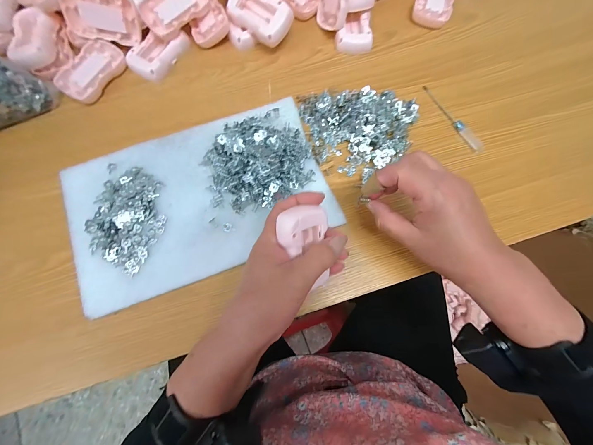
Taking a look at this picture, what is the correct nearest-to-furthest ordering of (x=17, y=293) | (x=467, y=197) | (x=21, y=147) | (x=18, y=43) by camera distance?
1. (x=467, y=197)
2. (x=18, y=43)
3. (x=21, y=147)
4. (x=17, y=293)

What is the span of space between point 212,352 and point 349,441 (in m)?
0.145

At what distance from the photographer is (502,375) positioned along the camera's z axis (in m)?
0.248

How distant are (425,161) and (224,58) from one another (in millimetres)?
314

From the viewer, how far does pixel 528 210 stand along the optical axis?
331 mm

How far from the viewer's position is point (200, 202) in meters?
0.308

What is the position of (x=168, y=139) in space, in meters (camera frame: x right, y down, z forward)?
(-0.167, -0.108, 0.329)

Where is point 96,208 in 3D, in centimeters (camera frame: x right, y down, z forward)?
(-24.2, -1.7, 30.6)

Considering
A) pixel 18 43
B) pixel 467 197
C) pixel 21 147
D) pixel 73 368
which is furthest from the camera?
pixel 21 147

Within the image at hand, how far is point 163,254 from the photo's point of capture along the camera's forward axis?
296 mm

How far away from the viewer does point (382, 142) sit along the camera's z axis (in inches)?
12.81

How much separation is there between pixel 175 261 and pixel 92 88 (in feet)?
0.867

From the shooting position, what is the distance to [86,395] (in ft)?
3.293

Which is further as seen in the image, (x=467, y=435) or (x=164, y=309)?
(x=164, y=309)

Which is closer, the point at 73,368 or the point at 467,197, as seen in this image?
the point at 467,197

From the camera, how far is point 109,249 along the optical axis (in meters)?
0.292

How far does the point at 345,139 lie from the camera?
0.337m

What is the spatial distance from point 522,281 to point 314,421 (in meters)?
0.238

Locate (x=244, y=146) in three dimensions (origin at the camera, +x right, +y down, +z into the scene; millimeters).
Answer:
(-61, -90, 300)

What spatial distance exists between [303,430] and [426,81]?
0.457 metres

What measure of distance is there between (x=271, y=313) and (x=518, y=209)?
13.72 inches

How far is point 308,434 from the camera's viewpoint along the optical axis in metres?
0.239
